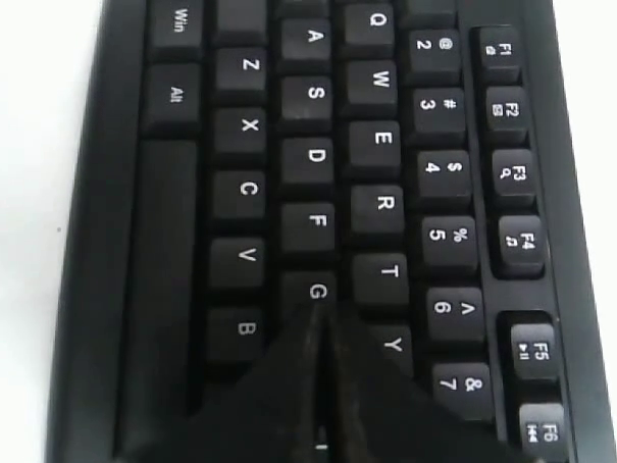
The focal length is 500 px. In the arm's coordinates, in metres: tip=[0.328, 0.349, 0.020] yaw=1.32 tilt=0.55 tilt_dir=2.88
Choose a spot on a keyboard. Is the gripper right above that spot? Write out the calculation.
Keyboard: at (288, 153)
Where the gripper would land: (322, 362)
Offset right in the image ≈ -0.010 m
Offset up in the image ≈ 0.056 m
Image right, in the arm's axes = (cos(yaw), sin(yaw)) = (cos(1.32), sin(1.32)) = (0.248, 0.969)
Image up, in the arm's axes = (-sin(yaw), cos(yaw)) = (-0.969, 0.248)
Move = offset right × image right + offset up × image up = -0.010 × (0.248, 0.969) + 0.056 × (-0.969, 0.248) = (-0.057, 0.004) m
New position = tip + move = (0.328, 0.349) + (-0.057, 0.004) = (0.271, 0.353) m
Length of the move = √((-0.057)² + 0.004²) = 0.057 m
Lined up (within 0.02 m)? 0.057 ≥ 0.02, so no
